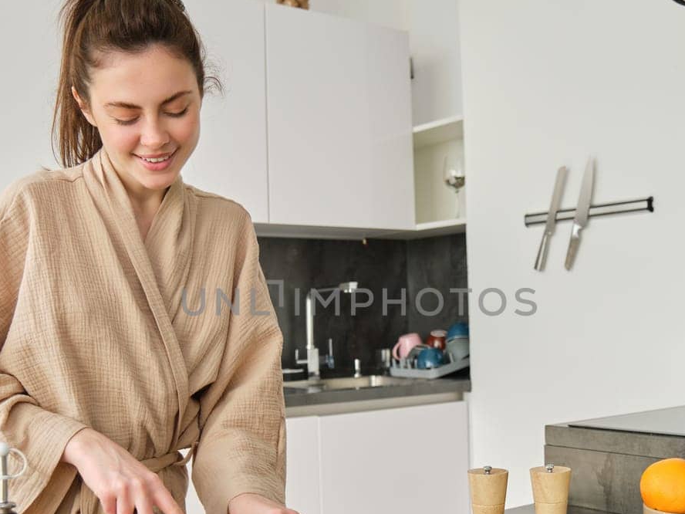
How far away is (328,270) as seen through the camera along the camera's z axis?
3.78 meters

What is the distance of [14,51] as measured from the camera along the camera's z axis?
2.76 metres

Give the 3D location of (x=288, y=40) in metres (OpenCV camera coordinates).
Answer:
(-0.18, -0.73, 3.28)

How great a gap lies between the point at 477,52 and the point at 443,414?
124 cm

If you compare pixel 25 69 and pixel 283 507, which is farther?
pixel 25 69

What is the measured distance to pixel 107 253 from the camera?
4.08 ft

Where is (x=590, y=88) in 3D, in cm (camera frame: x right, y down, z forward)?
(74, -50, 289)

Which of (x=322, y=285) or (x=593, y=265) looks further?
(x=322, y=285)

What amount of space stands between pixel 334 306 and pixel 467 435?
782 mm

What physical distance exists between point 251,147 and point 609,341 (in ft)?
4.23

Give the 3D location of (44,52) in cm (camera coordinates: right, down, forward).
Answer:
(-86, -59, 282)

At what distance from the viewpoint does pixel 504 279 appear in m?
3.17

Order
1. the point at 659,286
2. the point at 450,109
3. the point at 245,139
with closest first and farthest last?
the point at 659,286
the point at 245,139
the point at 450,109

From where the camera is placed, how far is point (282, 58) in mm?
3255

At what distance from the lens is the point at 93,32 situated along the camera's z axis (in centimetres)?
122

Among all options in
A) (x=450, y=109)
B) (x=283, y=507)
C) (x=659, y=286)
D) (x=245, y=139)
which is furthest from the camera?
(x=450, y=109)

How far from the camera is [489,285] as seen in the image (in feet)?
10.6

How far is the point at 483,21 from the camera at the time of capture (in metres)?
3.28

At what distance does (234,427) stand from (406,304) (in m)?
2.71

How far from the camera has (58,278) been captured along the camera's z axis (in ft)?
3.95

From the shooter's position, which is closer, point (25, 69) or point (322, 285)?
point (25, 69)

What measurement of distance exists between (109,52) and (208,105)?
1905mm

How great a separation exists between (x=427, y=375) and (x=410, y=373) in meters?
0.09
